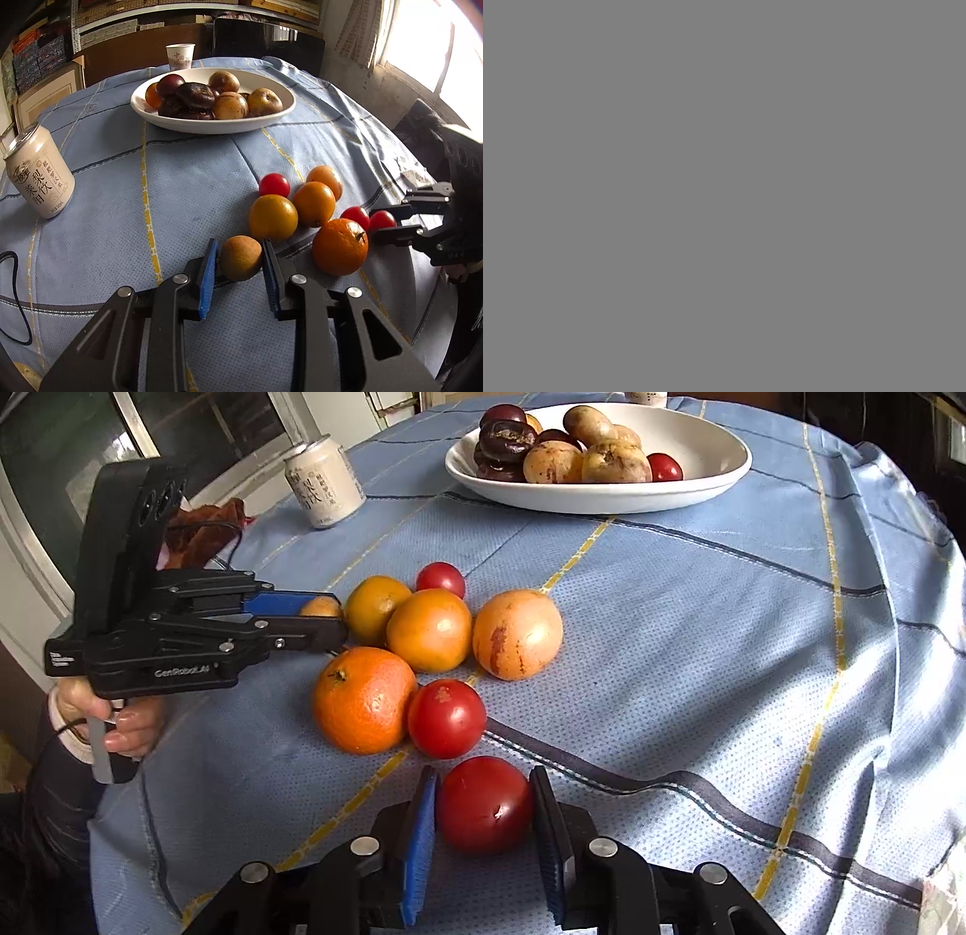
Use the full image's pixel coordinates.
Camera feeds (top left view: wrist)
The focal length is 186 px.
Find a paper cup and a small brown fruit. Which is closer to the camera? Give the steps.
Paper cup: pixel (180, 56), depth ~ 33.0 cm
Small brown fruit: pixel (240, 261), depth ~ 10.2 cm
Compare the depths: 10.2 < 33.0
Answer: small brown fruit
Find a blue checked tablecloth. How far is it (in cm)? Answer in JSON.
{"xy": [181, 187], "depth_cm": 16.5}
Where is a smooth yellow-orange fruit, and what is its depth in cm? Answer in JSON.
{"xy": [273, 217], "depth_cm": 12.2}
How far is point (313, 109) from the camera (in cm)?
31.9
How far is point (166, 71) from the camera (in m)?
0.397
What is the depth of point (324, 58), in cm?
116.3
